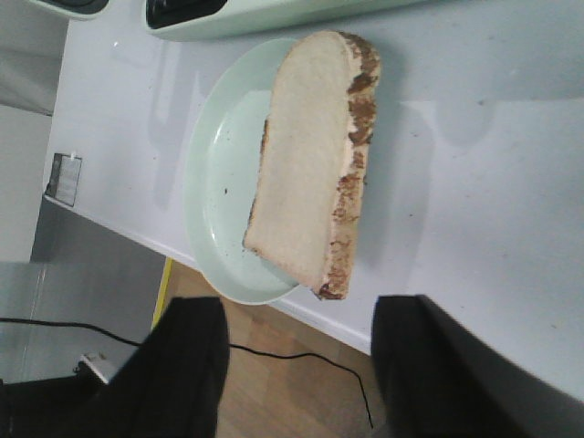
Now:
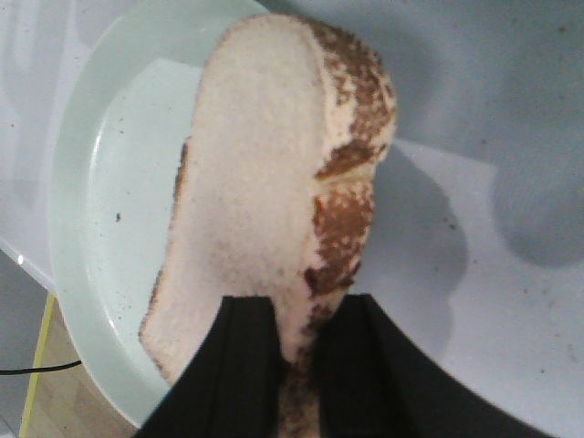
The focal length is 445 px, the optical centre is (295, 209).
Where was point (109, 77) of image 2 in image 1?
[220, 108]
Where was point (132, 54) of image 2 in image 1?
[235, 91]
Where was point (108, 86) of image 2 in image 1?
[220, 113]
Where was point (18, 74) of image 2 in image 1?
[159, 124]
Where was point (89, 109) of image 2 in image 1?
[208, 131]
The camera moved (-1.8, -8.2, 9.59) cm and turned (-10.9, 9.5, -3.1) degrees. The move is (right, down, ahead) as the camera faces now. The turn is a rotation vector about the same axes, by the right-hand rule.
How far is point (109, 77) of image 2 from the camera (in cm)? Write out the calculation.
Same point in image 1: (220, 108)
Lens distortion: small
With the camera's turn undone = (220, 108) rotated by (10.9, -9.5, 3.1) degrees = (142, 0)
Disparity in y = 0 - 77 = -77 px
Pixels from centre = 0 - 209 = -209 px
Depth = (focal length × move down - pixels from centre × move ahead) / disparity = (445 × (-8.2) - (-209) × 9.59) / (-77) = (-3649 - (-2004.31)) / (-77) = -1644.69 / (-77) = 21.4 cm
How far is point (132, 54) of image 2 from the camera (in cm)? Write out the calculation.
Same point in image 1: (235, 91)
Lens distortion: small
With the camera's turn undone = (235, 91) rotated by (10.9, -9.5, 3.1) degrees = (159, -18)
Disparity in y = -18 - 54 = -72 px
Pixels from centre = -18 - 209 = -227 px
Depth = (focal length × move down - pixels from centre × move ahead) / disparity = (445 × (-8.2) - (-227) × 9.59) / (-72) = (-3649 - (-2176.93)) / (-72) = -1472.07 / (-72) = 20.4 cm
